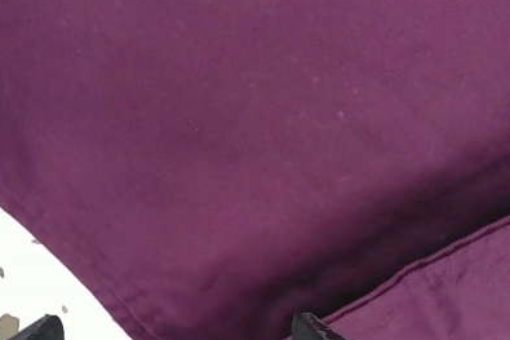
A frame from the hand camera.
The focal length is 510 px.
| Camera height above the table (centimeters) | 19.7 |
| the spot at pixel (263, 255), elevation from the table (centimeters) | 0.0 |
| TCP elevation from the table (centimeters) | 7.8 |
